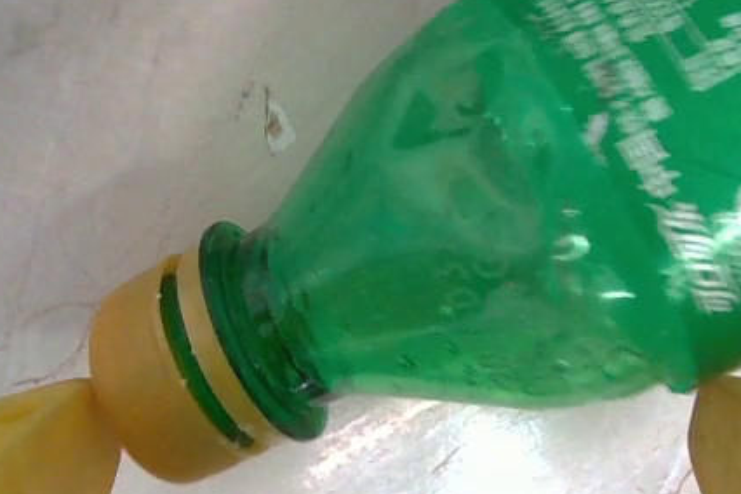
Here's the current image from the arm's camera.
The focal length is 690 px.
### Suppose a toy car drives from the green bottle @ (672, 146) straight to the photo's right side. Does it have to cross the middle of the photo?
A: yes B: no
B

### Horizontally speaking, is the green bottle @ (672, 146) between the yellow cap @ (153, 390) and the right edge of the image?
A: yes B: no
A

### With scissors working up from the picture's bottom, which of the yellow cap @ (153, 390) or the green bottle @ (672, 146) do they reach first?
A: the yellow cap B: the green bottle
A

